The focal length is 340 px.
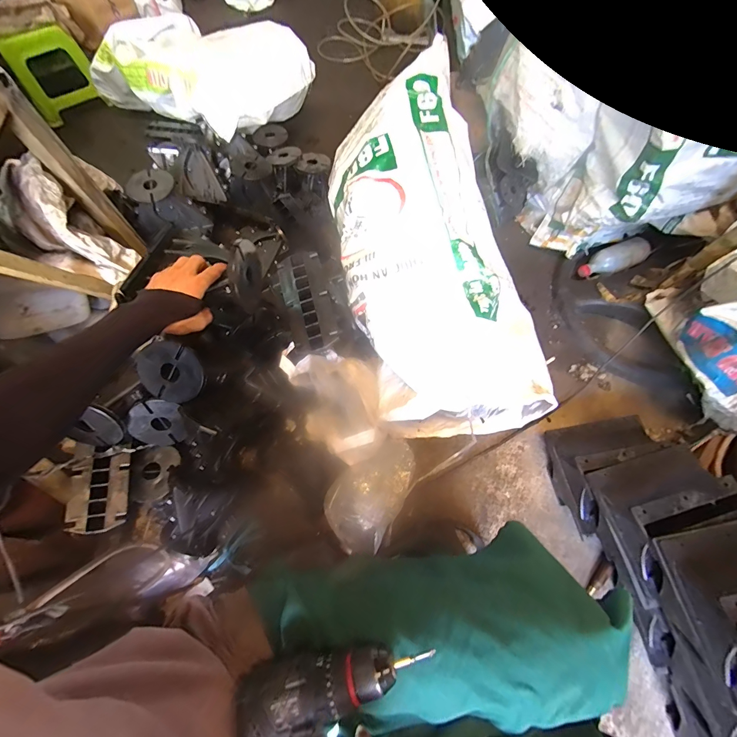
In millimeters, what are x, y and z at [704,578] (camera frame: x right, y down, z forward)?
(521, 324, 521)

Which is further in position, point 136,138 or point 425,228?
point 136,138

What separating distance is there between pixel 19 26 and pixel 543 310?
2.095 metres

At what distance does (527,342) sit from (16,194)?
3.578 ft

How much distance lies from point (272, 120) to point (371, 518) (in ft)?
4.453

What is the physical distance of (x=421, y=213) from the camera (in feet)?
2.529

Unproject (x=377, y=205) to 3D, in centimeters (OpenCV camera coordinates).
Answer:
(2.1, -39.3, 81.4)

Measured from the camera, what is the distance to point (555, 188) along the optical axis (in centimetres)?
105.1

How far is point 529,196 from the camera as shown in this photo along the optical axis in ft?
3.653

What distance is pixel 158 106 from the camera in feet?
3.804

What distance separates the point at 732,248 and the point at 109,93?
7.023 ft

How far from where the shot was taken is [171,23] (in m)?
1.356

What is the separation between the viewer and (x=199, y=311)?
486mm

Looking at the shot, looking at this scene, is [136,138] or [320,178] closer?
[320,178]

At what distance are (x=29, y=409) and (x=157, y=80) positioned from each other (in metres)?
1.251

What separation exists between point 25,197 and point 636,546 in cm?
134.9

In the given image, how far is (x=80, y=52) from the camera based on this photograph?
1374mm

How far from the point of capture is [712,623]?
497 mm

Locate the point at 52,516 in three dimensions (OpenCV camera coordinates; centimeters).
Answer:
(-65.8, 30.9, 70.0)

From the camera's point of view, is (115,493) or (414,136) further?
(414,136)

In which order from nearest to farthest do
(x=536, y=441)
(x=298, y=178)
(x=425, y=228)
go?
(x=425, y=228)
(x=536, y=441)
(x=298, y=178)

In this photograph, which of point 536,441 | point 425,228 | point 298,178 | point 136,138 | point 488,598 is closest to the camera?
point 488,598

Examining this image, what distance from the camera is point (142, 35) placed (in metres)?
1.285
